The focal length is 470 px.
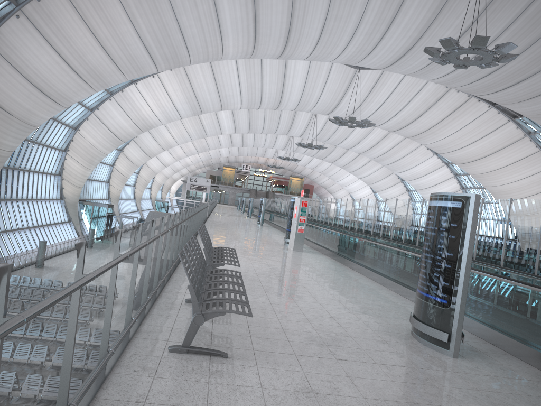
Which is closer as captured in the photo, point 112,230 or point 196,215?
point 196,215

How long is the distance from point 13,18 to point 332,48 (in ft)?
57.8

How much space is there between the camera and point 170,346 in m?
4.21

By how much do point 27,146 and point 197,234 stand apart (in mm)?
23621

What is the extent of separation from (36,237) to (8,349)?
38289 mm

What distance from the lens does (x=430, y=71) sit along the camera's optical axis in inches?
1240

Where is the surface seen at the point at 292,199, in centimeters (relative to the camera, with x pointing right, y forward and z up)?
(84, 1789, 13)

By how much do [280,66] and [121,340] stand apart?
129 feet

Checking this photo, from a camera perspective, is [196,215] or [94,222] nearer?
[196,215]

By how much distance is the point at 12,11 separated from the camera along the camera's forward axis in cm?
2174

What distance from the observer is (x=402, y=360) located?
16.2 feet

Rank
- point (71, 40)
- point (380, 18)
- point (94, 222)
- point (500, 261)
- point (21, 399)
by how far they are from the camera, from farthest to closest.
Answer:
point (94, 222) > point (380, 18) > point (71, 40) > point (500, 261) > point (21, 399)

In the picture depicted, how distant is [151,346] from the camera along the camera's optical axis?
426cm

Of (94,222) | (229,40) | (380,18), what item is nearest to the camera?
(380,18)

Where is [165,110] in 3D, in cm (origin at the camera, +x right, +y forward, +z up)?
(-996, 4425, 871)

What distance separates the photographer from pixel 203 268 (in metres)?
5.74

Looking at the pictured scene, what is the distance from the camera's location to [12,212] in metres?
33.3

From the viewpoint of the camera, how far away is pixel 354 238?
44.2 ft

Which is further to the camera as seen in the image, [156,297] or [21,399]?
[156,297]

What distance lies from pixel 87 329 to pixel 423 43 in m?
28.6

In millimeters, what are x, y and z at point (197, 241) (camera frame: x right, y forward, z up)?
(-977, 6255, -518)

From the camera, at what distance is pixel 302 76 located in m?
42.0

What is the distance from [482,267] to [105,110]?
38.4 m
